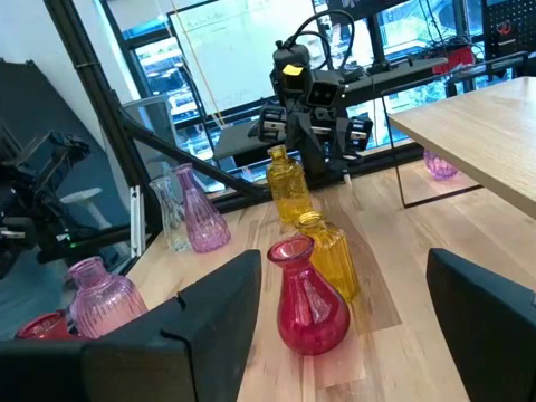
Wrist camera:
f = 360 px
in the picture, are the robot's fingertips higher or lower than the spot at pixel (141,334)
higher
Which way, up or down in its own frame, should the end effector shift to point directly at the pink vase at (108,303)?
down
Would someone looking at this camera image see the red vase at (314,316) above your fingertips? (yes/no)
no
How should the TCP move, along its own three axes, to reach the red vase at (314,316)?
left by 0.4 in, then down by 5.8 in, then forward by 6.5 in
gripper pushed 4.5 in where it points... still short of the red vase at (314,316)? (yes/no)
yes
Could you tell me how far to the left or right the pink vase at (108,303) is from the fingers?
left by 8.0 in
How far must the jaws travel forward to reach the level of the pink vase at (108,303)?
~7.4 in
